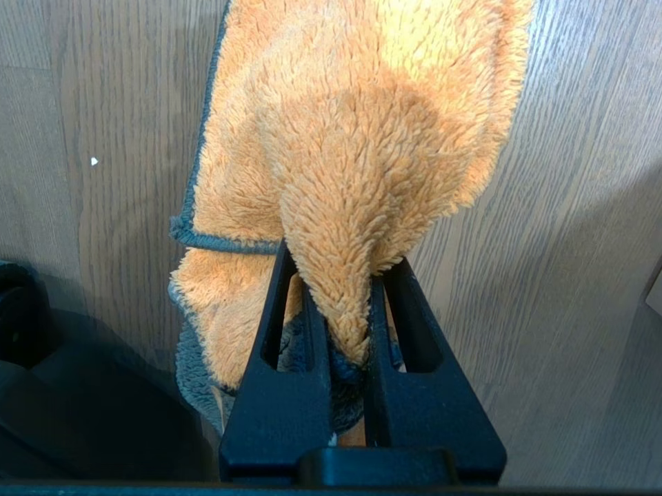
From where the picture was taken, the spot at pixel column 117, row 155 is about 41.6 centimeters away.
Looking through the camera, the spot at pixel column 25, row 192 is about 43.6 centimeters away.
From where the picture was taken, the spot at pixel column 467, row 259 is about 45.4 centimeters away.
